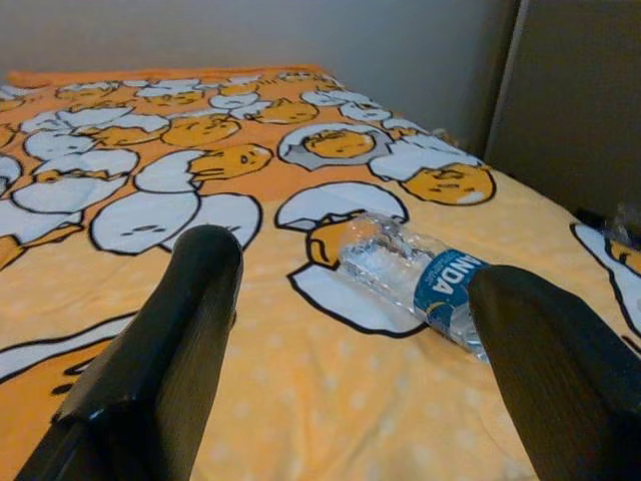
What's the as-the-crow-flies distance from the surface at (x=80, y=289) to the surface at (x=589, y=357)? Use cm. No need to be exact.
38
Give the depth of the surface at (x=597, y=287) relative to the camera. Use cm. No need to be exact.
34
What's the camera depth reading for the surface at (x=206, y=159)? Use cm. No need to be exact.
59
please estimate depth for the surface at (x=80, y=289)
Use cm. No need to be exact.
35
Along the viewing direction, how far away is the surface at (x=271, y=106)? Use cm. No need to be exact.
83
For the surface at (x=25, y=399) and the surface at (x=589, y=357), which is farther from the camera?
surface at (x=25, y=399)
